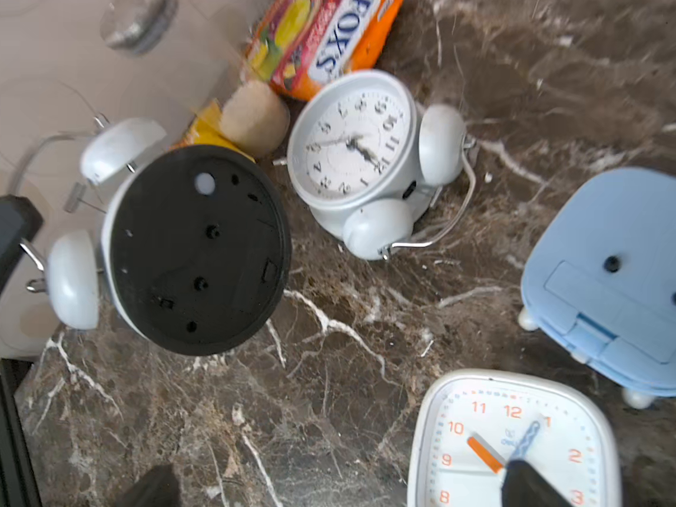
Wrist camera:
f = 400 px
estimated depth of the square clock at (465, 478):
19.8 cm
line length the square clock at (465, 478) to the point at (294, 407):
13.8 cm
distance the point at (330, 357) to the point at (592, 156):
21.5 cm
range to the point at (13, 59):
40.3 cm
the point at (319, 430) depth:
28.0 cm
estimated depth of the point at (294, 407):
29.6 cm
